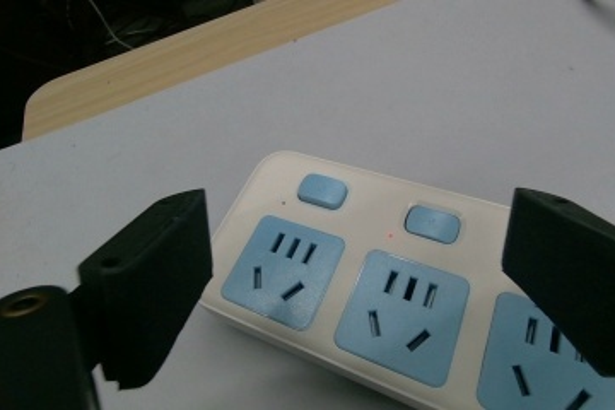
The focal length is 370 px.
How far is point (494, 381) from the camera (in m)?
0.10
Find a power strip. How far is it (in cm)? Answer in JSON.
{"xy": [359, 277], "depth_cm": 12.2}
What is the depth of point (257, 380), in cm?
13.7
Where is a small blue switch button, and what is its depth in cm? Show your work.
Position in the image: (322, 190)
Edges: (300, 184), (344, 197)
Size in pixels = sqrt((344 - 300)**2 + (197 - 184)**2) = 46 px
Real size ~ 1.8 cm
Distance = focal length * real size / size in pixels = 370 * 1.8 / 46 = 14.5 cm
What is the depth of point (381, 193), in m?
0.14
